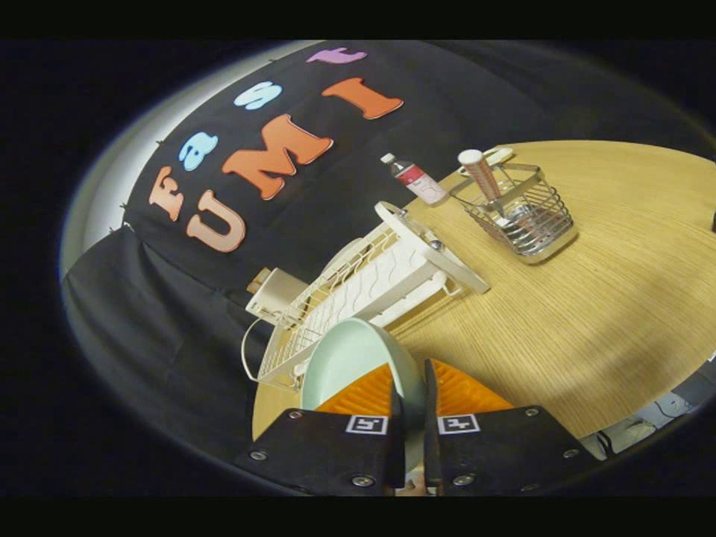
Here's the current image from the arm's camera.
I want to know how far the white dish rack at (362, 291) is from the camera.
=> 0.439 m
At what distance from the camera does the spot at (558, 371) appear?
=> 0.110 m
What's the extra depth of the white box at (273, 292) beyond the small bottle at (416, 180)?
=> 0.209 m
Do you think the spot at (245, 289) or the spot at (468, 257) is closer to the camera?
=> the spot at (468, 257)
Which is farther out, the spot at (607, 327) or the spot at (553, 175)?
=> the spot at (553, 175)
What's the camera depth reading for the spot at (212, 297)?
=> 1.049 m
